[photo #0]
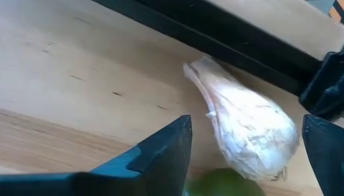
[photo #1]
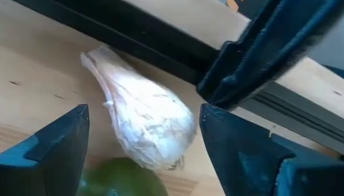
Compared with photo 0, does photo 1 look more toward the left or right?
Right.

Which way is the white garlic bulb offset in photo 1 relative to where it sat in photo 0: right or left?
Left.

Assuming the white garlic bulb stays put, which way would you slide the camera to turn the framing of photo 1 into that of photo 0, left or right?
Left.

